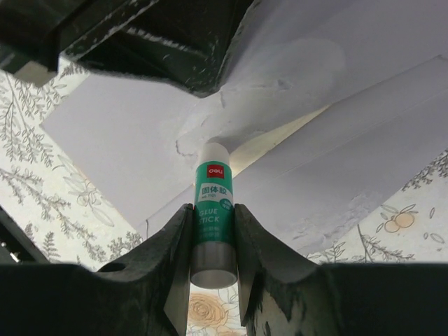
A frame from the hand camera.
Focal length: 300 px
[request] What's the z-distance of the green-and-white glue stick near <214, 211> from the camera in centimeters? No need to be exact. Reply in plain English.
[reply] The camera is 13 centimetres from the green-and-white glue stick near <214, 211>.
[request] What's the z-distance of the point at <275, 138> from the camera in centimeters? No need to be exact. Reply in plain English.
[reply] The camera is 17 centimetres from the point at <275, 138>.
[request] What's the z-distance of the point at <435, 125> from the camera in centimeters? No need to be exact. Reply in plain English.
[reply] The camera is 15 centimetres from the point at <435, 125>.
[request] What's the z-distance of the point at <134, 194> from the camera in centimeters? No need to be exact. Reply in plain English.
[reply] The camera is 21 centimetres from the point at <134, 194>.
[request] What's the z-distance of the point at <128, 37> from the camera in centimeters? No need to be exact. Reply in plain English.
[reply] The camera is 11 centimetres from the point at <128, 37>.
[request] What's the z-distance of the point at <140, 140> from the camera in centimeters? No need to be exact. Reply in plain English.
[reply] The camera is 19 centimetres from the point at <140, 140>.
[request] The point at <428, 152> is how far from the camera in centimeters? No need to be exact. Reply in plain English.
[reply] I'd say 16 centimetres.
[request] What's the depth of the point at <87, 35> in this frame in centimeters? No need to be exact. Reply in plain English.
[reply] Roughly 8 centimetres.
